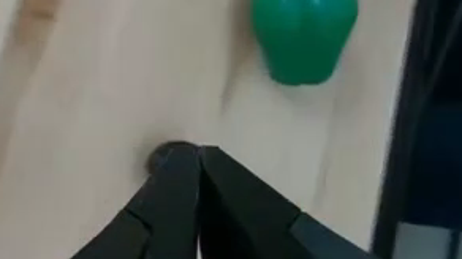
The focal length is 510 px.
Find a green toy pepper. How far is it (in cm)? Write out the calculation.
Pixel: (304, 2)
Endpoints: (251, 3), (345, 44)
Size in the image = sqrt((345 - 251)^2 + (44 - 3)^2) = 103 px
Real size: about 4.6 cm
Distance from the camera = focal length * real size / size in the image = 510 * 4.6 / 103 = 22.8 cm
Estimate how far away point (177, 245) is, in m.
0.064
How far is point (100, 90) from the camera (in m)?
0.219
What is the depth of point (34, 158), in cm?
20.4
